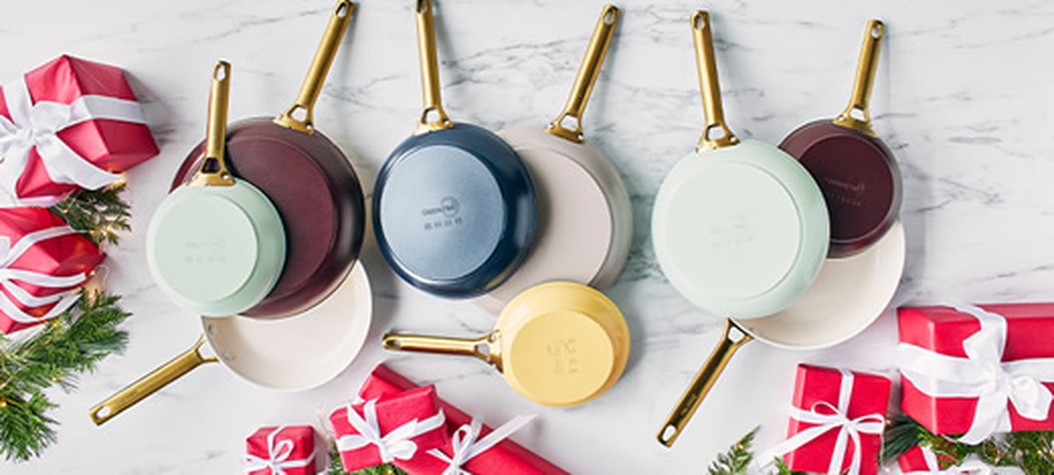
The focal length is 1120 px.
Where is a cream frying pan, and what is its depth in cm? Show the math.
Pixel: (270, 348)
Edges: (92, 409), (371, 316)
Size in pixels = sqrt((371 - 92)**2 + (409 - 316)**2) = 294 px
Physical size ~ 46.8 cm
Depth = focal length * physical size / size in pixels = 1120 * 46.8 / 294 = 178.3 cm
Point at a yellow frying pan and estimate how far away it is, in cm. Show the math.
Pixel: (547, 344)
Edges: (385, 344), (628, 344)
Size in pixels = 628 - 385 = 243 px
Physical size ~ 36.6 cm
Depth = focal length * physical size / size in pixels = 1120 * 36.6 / 243 = 168.7 cm
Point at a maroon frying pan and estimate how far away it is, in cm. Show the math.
Pixel: (852, 162)
Edges: (852, 253), (868, 23)
Size in pixels = sqrt((868 - 852)**2 + (253 - 23)**2) = 231 px
Physical size ~ 33.4 cm
Depth = focal length * physical size / size in pixels = 1120 * 33.4 / 231 = 161.9 cm
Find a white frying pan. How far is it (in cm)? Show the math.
Pixel: (573, 195)
Edges: (561, 279), (609, 5)
Size in pixels = sqrt((609 - 561)**2 + (279 - 5)**2) = 278 px
Physical size ~ 42.3 cm
Depth = focal length * physical size / size in pixels = 1120 * 42.3 / 278 = 170.4 cm
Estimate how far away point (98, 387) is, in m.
1.863
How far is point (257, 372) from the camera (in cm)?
177.7
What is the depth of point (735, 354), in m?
1.762
